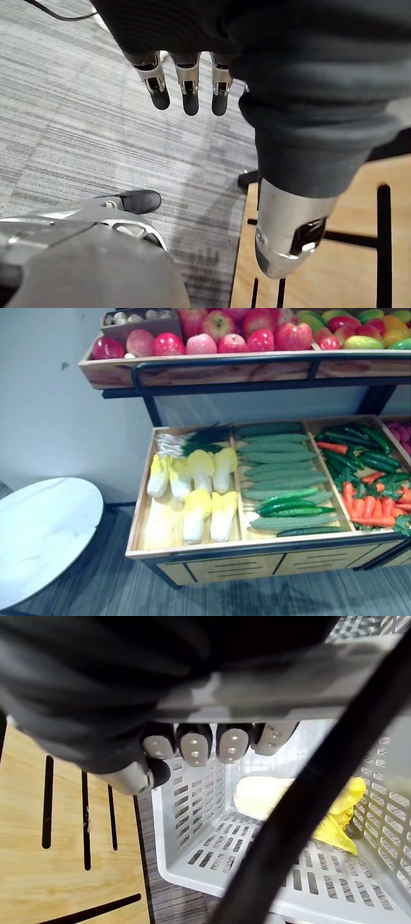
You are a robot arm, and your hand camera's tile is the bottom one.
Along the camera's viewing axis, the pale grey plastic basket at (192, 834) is 29cm out.
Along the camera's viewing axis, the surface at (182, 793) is 25cm out.
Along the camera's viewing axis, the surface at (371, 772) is 25cm out.
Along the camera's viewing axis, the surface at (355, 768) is 5cm out.
